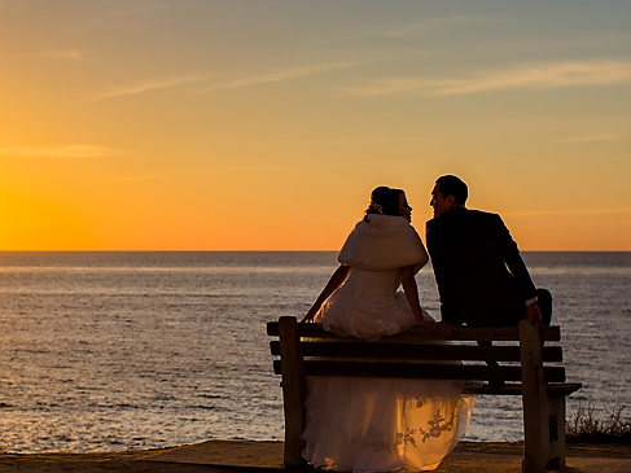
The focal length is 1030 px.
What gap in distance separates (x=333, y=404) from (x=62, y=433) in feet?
60.1

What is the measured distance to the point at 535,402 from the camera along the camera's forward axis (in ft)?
26.9

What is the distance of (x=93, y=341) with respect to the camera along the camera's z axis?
5489cm

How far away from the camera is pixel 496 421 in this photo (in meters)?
26.9

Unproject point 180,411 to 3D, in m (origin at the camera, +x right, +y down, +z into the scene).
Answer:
(-3.89, 5.05, 29.55)

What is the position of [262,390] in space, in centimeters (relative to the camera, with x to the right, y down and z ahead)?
(-177, 511, 3411)

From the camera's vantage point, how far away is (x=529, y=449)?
26.9 feet

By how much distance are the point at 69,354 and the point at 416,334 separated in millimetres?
41807

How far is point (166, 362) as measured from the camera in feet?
145

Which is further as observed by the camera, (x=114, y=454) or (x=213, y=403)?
(x=213, y=403)

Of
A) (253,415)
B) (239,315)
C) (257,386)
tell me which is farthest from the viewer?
(239,315)

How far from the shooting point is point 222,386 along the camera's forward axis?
35288 mm

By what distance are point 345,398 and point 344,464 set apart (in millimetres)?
550

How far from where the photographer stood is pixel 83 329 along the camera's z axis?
208 ft

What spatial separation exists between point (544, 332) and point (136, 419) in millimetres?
21365

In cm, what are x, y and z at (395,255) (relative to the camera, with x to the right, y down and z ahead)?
(64, 16, 835)

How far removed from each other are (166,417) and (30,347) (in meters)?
25.2

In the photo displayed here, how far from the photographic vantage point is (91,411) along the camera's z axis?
29574 mm

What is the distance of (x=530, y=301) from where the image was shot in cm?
830

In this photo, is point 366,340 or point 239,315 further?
point 239,315

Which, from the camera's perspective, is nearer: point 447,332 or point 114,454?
point 447,332

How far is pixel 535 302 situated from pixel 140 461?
3.77 meters

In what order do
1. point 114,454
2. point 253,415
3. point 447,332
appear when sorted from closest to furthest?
point 447,332
point 114,454
point 253,415
